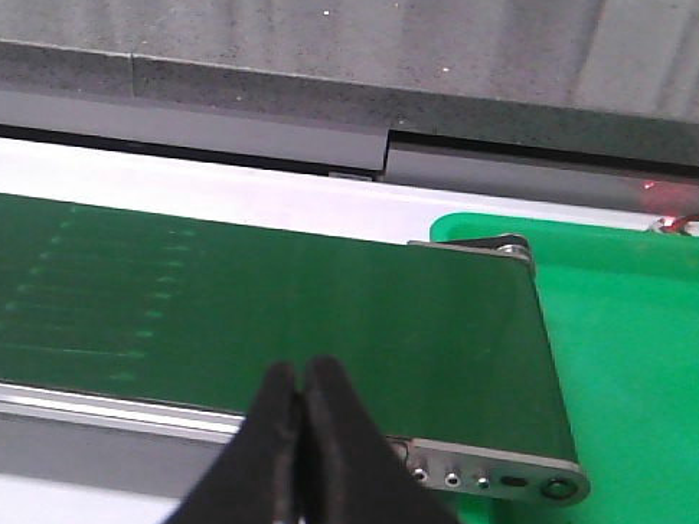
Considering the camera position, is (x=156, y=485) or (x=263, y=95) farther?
(x=263, y=95)

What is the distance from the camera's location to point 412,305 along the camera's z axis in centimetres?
40.5

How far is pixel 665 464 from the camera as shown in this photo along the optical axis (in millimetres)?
426

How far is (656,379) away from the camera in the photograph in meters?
0.483

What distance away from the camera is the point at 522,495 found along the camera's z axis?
0.334 metres

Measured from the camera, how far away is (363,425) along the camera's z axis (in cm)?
9.1

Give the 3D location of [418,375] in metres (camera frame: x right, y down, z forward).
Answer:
(0.034, 0.056, 0.364)

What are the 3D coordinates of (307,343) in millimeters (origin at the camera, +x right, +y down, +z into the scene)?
(-22, 42, 372)

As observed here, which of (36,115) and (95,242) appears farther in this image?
(36,115)

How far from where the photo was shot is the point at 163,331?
0.365 m

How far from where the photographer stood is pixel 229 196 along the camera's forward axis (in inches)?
23.55

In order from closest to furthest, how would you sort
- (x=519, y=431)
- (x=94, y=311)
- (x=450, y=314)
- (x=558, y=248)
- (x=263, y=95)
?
(x=519, y=431)
(x=94, y=311)
(x=450, y=314)
(x=558, y=248)
(x=263, y=95)

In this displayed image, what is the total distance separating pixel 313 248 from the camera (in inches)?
17.17

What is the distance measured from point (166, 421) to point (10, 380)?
0.247ft

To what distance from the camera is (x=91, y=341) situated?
35.3cm

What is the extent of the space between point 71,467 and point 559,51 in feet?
1.865

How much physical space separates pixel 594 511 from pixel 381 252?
0.591 feet

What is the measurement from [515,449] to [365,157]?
1.158 feet

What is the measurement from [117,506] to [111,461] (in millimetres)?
22

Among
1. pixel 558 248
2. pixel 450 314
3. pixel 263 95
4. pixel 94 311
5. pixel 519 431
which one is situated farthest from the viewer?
pixel 263 95

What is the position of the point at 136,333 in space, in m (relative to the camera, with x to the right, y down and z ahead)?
(-0.110, 0.037, 0.361)

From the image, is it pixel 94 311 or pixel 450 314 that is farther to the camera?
pixel 450 314

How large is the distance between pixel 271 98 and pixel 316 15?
0.160 m
